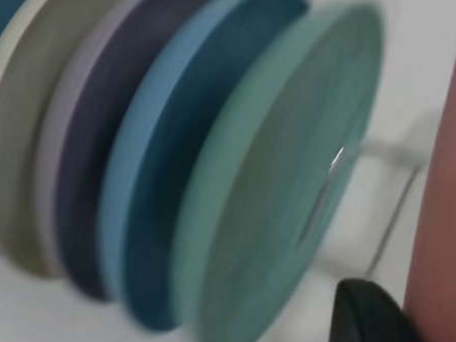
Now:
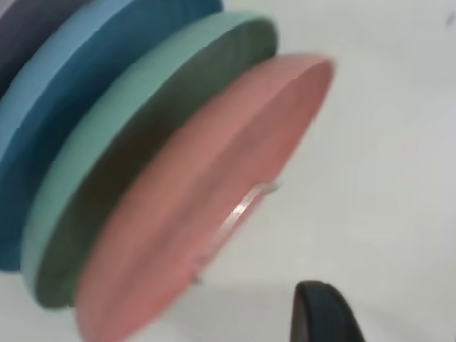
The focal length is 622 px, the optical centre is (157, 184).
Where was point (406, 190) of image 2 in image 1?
out of view
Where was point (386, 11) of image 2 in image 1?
out of view
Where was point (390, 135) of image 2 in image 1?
out of view
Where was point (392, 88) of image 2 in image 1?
out of view
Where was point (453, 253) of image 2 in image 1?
out of view
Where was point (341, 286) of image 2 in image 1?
out of view
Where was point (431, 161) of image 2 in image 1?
out of view
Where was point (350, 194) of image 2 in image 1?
out of view
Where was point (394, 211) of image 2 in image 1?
out of view
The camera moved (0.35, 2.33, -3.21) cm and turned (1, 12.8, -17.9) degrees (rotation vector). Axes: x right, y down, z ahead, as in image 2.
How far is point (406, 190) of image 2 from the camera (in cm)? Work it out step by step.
In image 1: out of view, so can't triangulate
Depth by eye ≈ 44.1 cm
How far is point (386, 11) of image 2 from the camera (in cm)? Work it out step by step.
In image 1: out of view, so can't triangulate
Depth by eye ≈ 44.3 cm
